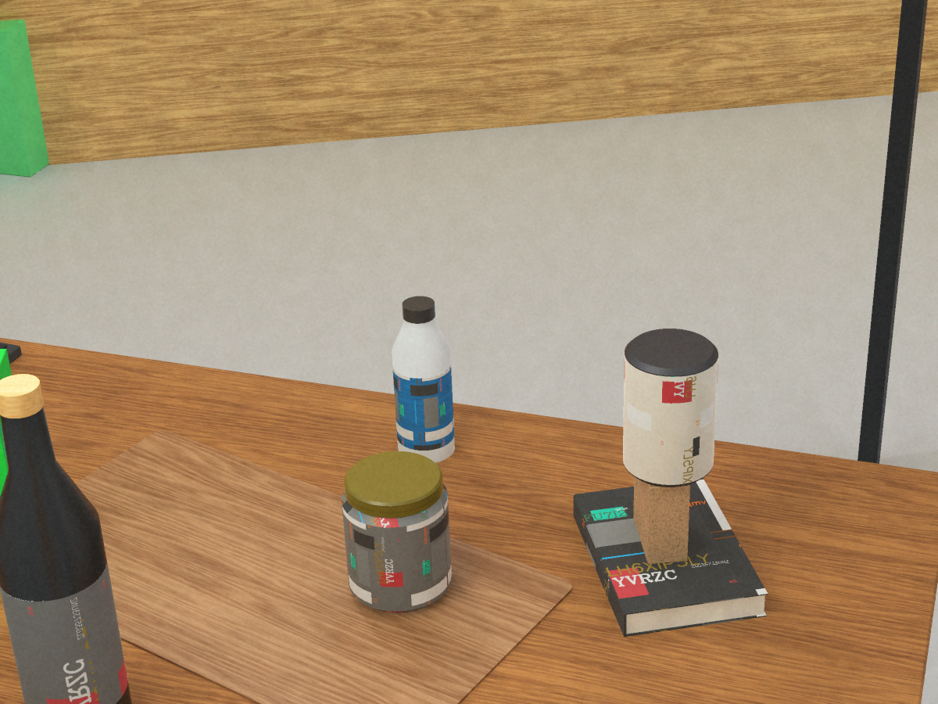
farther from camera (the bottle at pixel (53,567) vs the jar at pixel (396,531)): jar
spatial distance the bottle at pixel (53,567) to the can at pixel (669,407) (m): 0.48
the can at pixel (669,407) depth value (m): 1.27
